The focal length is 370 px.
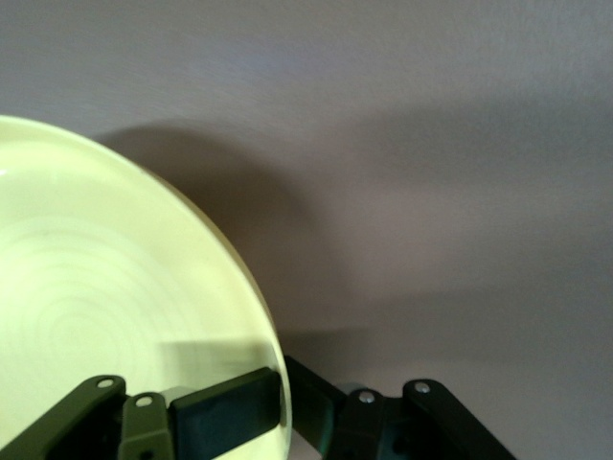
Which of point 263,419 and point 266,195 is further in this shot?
point 266,195

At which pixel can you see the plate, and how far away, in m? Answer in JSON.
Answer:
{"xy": [106, 288], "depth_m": 0.149}

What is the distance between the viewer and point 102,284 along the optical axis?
14.9 cm

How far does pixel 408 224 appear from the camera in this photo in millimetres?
158

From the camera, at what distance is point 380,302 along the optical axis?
16.9 centimetres

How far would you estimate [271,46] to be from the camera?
0.144 meters

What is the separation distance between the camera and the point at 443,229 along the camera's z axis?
0.514 ft

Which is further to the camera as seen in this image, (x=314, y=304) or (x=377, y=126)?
(x=314, y=304)

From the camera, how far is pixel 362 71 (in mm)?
143

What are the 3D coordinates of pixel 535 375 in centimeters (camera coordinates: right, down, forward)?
(10.6, 6.7, 17.1)

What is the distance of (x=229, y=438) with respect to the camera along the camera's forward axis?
8.8 cm

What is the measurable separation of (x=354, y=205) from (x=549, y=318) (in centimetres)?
10.0

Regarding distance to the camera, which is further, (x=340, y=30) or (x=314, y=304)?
(x=314, y=304)

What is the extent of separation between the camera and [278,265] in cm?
16.9

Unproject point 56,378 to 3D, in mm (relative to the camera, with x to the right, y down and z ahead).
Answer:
(-110, 64, 160)

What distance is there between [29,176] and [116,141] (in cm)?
3.7

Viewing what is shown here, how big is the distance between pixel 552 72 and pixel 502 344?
0.115 meters

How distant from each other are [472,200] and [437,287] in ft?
0.134
